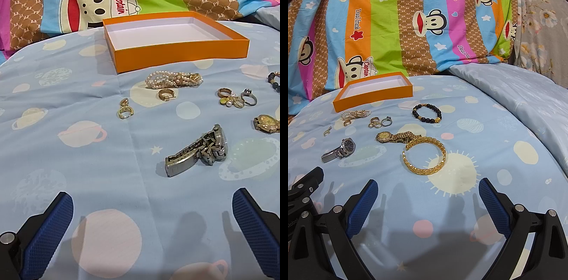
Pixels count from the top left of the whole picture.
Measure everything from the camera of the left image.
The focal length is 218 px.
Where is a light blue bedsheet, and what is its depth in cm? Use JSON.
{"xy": [45, 149], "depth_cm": 18.4}
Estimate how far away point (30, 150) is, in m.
0.18
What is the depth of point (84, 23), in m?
0.49
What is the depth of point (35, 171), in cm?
16.5
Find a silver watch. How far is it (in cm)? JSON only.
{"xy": [197, 151], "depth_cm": 16.6}
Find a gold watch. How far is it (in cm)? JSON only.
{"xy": [277, 125], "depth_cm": 18.6}
